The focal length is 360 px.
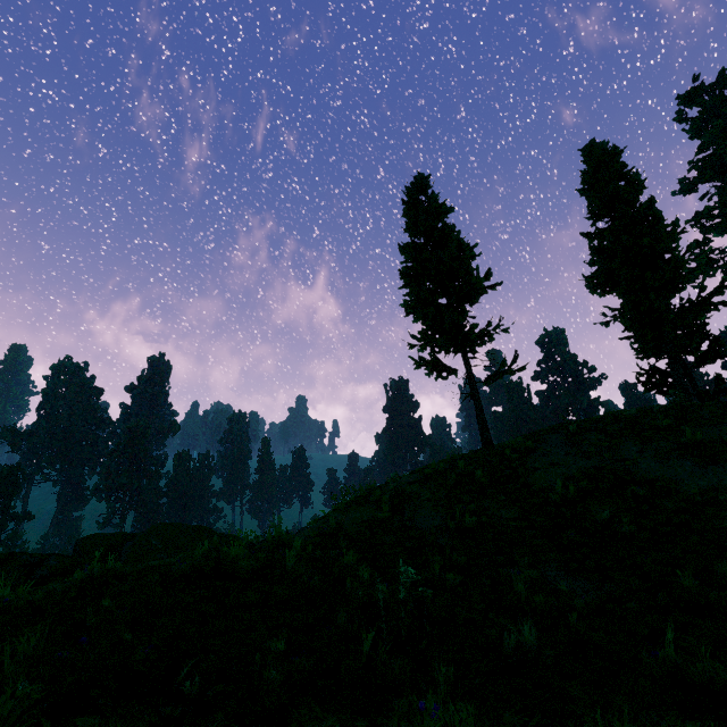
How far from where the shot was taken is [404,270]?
19547 mm

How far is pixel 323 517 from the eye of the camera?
12.1 m

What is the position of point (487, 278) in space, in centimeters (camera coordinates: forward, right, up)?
(1855, 635, 432)

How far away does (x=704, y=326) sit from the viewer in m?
23.0

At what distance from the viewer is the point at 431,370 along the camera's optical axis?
61.1ft

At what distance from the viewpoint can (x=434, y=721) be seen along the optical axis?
2021 mm

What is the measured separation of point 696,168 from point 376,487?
6623cm

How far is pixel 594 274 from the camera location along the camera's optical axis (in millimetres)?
19656

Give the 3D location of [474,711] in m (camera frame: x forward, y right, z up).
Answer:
(2.16, 0.66, -2.07)

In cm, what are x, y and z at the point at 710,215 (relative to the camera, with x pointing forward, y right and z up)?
(4438, 4236, 1810)

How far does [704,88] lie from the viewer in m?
52.9

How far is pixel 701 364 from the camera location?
22.2 meters

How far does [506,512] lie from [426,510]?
210 centimetres

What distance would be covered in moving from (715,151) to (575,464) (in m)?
66.3

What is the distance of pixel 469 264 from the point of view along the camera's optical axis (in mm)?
17281
